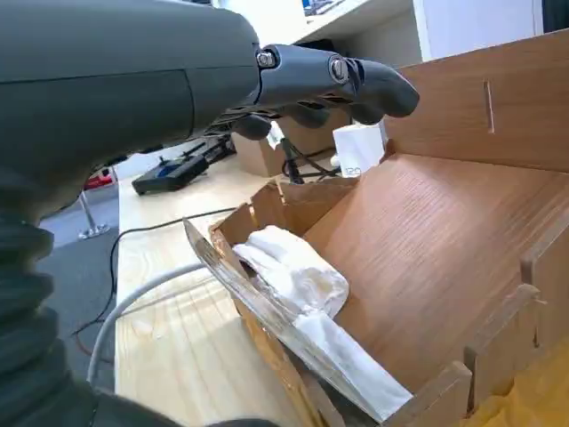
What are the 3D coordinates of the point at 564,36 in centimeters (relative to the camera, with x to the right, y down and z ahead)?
(10.7, -6.8, 13.6)

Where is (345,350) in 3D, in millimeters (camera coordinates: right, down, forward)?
(25, 55, 152)

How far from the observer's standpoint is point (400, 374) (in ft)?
0.434

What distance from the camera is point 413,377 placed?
0.420 ft

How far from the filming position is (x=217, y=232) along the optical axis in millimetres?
244

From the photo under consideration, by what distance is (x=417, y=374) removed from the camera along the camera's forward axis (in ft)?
0.419

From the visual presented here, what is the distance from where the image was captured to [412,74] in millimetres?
220

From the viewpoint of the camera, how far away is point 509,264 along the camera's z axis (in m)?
0.136

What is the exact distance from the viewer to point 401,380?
13.0 cm

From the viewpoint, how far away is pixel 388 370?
136 millimetres
